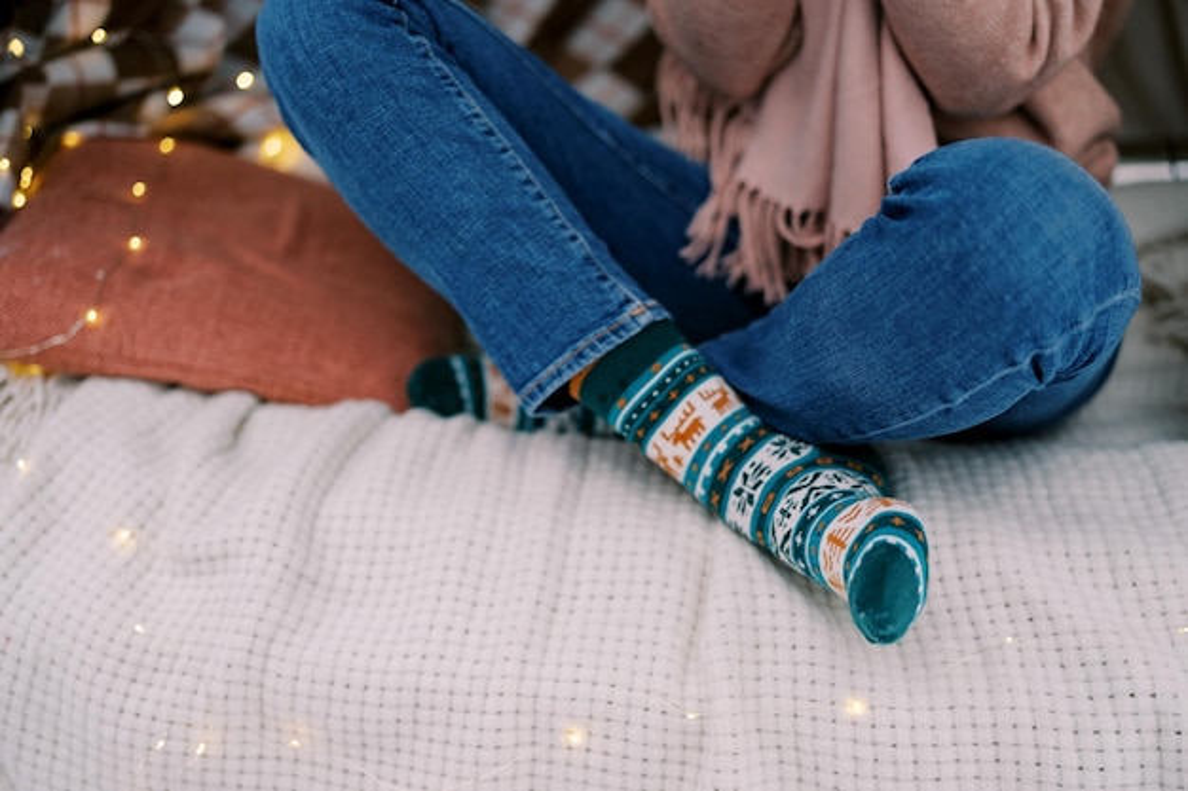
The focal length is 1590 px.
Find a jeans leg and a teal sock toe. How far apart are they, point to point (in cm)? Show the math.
Jeans leg: at (949, 306), depth ≈ 104.6 cm
Teal sock toe: at (887, 587), depth ≈ 101.7 cm
Gap in the image plane ≈ 18.7 cm
Depth gap = 104.6 − 101.7 = 2.9 cm
Distance = √(gap in the image plane² + depth gap²) = √(18.7² + 2.9²) = 18.9 cm
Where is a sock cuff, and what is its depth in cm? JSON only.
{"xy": [627, 365], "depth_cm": 115.4}
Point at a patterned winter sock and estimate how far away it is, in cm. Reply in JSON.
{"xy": [765, 478], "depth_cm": 112.1}
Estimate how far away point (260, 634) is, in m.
1.125
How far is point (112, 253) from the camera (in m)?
1.376
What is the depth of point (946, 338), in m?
1.054
